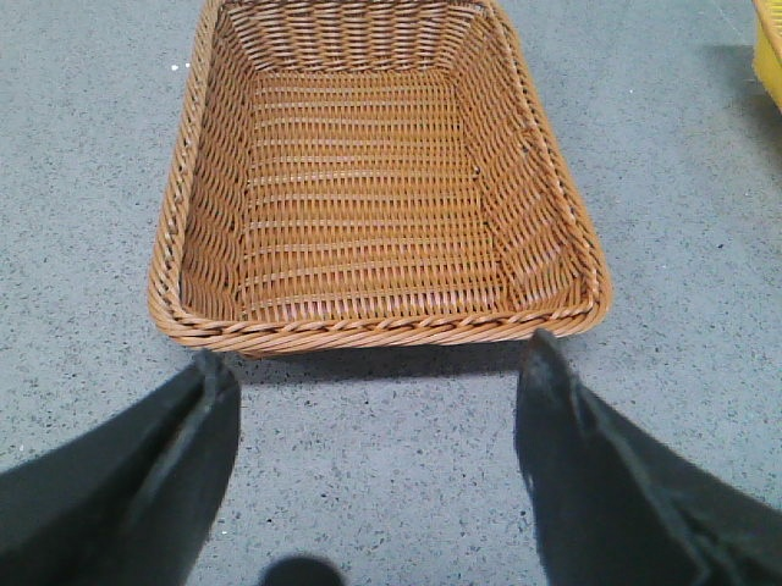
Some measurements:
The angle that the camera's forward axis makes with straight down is 37 deg.
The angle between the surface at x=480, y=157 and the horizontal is 60 deg.
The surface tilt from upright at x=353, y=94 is 89 deg.
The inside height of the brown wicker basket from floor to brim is 5.5 centimeters.
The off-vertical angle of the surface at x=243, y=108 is 28 deg.
